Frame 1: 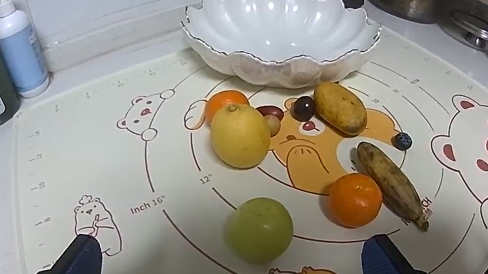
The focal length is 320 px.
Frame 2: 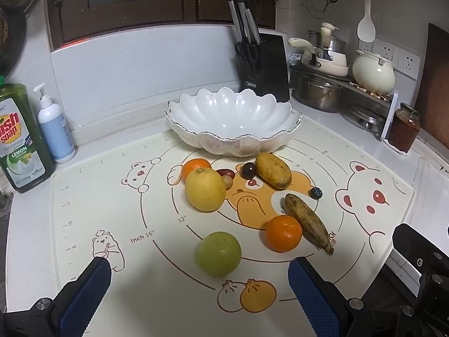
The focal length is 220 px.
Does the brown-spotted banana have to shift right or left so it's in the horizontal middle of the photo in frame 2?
left
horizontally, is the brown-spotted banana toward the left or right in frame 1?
right
